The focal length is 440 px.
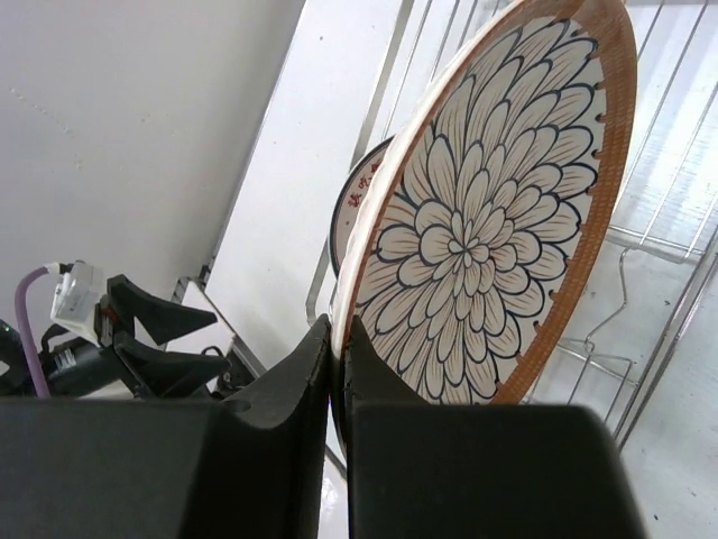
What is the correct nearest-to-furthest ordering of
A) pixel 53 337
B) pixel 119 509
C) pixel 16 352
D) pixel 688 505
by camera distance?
pixel 119 509
pixel 688 505
pixel 16 352
pixel 53 337

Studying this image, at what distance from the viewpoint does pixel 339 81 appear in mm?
623

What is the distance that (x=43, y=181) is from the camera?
2.125ft

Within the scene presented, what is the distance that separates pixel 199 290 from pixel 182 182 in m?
0.202

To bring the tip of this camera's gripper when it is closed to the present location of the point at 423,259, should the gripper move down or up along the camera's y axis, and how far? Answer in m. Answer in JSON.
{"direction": "up", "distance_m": 0.023}

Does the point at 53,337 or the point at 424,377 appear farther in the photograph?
the point at 53,337

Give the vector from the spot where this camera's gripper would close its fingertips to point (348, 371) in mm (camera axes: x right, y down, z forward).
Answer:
(4, 4, -52)

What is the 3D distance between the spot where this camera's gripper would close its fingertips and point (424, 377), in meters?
0.075

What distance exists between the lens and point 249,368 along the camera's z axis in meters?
0.712

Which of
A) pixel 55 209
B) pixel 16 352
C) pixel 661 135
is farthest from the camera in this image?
pixel 55 209

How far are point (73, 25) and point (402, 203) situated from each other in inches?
25.48

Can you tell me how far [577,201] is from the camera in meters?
0.219

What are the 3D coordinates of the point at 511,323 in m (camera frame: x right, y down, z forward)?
(0.081, 0.025, 0.234)

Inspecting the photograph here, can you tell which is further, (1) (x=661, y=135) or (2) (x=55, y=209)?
(2) (x=55, y=209)

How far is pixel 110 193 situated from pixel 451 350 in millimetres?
700

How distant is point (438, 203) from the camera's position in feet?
0.588

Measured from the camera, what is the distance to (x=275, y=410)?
0.236 ft

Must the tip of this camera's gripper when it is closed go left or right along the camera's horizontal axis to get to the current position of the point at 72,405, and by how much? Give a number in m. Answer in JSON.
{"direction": "left", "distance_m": 0.016}

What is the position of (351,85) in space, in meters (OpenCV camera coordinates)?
(-0.011, -0.263, 0.605)

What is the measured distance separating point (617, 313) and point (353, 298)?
0.339 metres

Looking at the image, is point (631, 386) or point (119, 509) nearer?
point (119, 509)

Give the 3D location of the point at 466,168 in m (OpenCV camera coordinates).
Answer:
(0.043, -0.044, 0.179)

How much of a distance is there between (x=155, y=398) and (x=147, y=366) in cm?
3.2

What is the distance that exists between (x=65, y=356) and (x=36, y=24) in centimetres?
44.1

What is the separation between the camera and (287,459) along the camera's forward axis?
6.0 centimetres

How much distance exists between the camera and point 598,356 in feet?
1.241

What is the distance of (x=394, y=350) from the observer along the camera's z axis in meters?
0.186
